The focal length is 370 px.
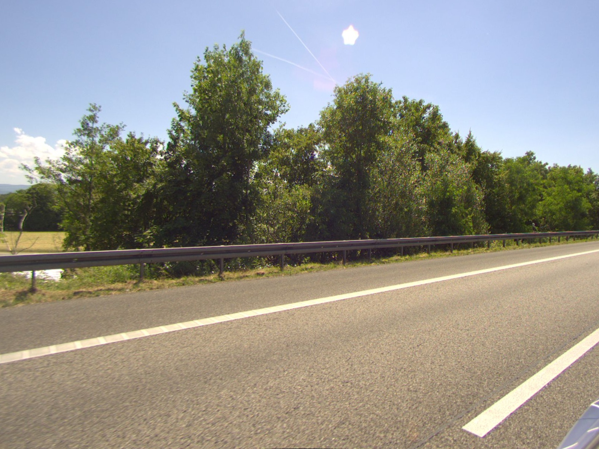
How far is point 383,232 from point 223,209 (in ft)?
24.8

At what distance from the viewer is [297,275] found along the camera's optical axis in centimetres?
981

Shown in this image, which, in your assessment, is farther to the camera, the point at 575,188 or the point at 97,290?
the point at 575,188

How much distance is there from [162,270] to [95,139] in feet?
32.3

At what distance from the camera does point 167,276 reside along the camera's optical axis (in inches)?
363

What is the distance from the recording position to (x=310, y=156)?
24.8 meters

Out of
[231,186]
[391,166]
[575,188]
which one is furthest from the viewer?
[575,188]

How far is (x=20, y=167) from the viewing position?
594 inches

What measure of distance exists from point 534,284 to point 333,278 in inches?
183

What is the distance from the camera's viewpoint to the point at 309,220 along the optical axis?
14630 millimetres

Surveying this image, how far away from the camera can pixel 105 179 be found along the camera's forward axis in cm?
1512

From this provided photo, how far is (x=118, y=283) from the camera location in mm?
9475

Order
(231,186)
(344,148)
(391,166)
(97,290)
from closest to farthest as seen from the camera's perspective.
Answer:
(97,290), (231,186), (344,148), (391,166)

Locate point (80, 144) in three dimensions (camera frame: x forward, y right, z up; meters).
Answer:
(17.28, -10.11, 3.54)

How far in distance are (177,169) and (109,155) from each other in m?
3.11

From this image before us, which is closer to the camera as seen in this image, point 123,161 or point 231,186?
point 231,186

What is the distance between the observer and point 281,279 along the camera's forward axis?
9075mm

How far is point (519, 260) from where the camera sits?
13675 millimetres

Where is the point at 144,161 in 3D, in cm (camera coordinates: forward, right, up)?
(1729, -715, 283)

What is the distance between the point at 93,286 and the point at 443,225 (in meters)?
17.2

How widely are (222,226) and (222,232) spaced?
1840mm

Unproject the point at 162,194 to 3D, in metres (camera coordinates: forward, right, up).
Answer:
(14.36, -5.25, 1.11)

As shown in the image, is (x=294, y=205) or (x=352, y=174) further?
(x=352, y=174)
